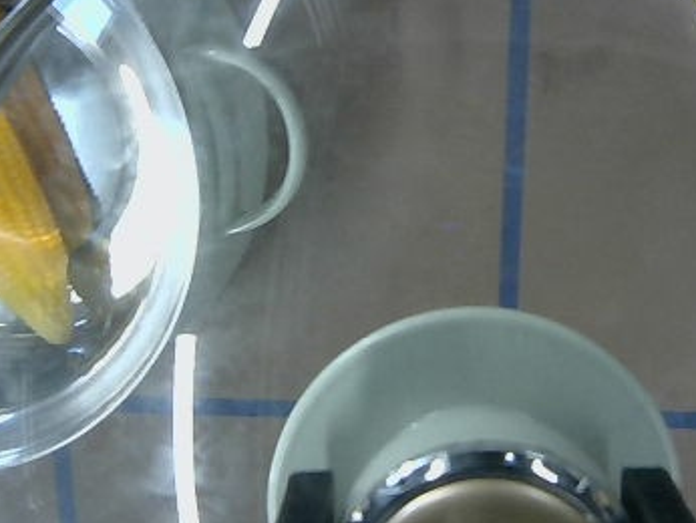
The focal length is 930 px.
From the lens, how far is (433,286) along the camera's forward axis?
0.448 metres

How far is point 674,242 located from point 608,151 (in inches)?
2.82

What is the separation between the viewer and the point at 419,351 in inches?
6.08

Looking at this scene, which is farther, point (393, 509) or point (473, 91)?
point (473, 91)

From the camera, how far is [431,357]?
154 millimetres

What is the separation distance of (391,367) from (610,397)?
0.121 feet

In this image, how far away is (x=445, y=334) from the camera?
15.5cm

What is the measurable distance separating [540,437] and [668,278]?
35.6cm

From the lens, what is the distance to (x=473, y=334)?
15.5 cm

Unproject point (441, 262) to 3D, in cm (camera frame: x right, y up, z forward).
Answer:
(4.6, 0.0, 45.7)

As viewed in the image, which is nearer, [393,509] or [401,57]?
[393,509]

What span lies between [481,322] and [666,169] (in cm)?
29.2

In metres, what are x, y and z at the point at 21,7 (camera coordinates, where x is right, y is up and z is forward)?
(-0.062, 0.048, 0.177)

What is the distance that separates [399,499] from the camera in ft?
0.449

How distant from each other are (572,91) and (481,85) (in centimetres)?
4.0

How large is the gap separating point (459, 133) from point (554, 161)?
0.150 feet

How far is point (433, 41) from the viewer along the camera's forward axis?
1.284ft

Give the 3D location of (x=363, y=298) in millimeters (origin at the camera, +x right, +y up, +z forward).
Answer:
(7, -16, 412)

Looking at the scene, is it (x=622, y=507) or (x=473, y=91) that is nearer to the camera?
(x=622, y=507)

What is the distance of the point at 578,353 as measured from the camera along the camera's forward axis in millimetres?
156

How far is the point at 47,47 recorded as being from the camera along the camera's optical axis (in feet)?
0.618
